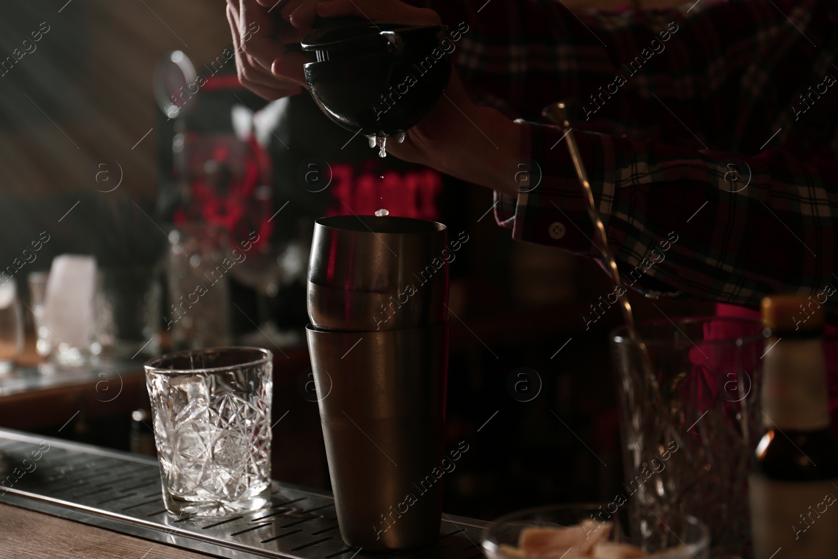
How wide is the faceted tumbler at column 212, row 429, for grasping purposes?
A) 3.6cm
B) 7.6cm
B)
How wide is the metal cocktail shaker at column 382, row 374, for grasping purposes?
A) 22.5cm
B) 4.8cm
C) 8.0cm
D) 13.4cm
C)
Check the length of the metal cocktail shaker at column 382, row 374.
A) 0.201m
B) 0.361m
A)
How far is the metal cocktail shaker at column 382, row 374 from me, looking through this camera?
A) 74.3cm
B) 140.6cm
A)
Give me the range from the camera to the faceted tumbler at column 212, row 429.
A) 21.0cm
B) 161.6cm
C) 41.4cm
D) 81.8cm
D)
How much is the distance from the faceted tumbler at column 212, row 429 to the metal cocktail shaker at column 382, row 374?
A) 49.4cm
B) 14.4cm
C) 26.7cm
B)
